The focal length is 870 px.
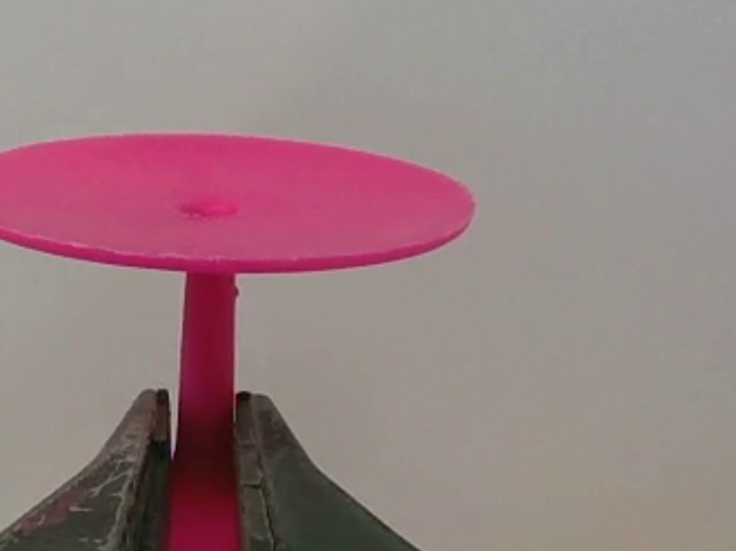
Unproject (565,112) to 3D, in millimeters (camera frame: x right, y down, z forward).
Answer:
(112, -95, 529)

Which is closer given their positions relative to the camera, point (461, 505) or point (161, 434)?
point (161, 434)

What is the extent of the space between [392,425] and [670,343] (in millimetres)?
188

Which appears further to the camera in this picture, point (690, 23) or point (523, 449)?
point (523, 449)

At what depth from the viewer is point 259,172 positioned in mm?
142

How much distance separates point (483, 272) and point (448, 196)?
0.44 m

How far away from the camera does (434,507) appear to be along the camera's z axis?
64.8 centimetres

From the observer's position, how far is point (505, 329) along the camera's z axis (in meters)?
0.59

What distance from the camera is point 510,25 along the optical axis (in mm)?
511

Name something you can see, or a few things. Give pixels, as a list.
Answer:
- pink wine glass (212, 203)

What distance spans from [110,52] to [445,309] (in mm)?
273

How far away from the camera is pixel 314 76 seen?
0.53 m

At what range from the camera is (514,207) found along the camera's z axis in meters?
0.56

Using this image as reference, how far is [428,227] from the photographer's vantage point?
121 millimetres

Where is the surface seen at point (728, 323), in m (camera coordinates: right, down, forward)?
(0.218, 0.030, 0.572)

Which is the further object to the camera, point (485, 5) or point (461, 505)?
point (461, 505)

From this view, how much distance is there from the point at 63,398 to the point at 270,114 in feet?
0.92

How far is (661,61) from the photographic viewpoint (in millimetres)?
514
